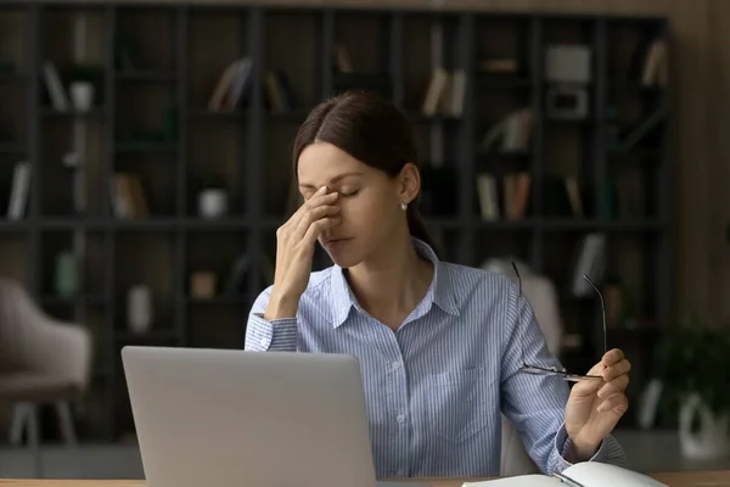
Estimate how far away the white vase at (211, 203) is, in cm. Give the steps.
Endpoints: (213, 188), (213, 219)
Physical size ≈ 15.4 cm
Size in the image = 219 − 188 = 31 px
Focal length ≈ 2200 px
Distance from the camera = focal length × physical size / size in the image = 2200 × 15.4 / 31 = 1092.9 cm
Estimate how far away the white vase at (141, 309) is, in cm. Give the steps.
Endpoints: (139, 284), (139, 334)
Physical size ≈ 24.6 cm
Size in the image = 334 − 284 = 50 px
Distance from the camera = focal length × physical size / size in the image = 2200 × 24.6 / 50 = 1082.4 cm
